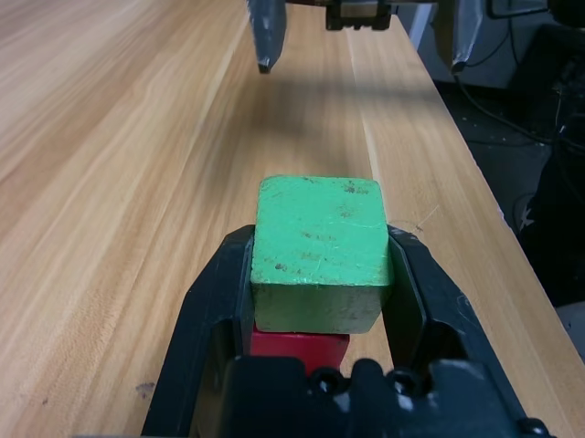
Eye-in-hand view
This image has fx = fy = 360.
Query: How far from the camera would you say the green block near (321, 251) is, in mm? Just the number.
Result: 107
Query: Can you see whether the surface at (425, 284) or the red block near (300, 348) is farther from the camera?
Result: red block near (300, 348)
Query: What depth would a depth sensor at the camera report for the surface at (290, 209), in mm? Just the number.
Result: 116
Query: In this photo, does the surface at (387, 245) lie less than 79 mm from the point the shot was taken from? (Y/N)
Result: N
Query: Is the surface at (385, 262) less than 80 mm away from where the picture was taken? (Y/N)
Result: N
